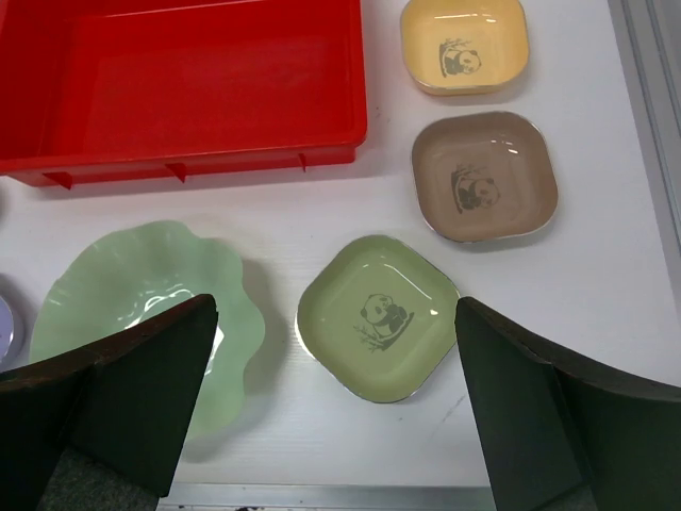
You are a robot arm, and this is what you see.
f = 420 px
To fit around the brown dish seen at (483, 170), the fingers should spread 0.140m.
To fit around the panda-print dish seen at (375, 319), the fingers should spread 0.148m.
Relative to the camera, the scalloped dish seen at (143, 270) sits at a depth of 0.446m.
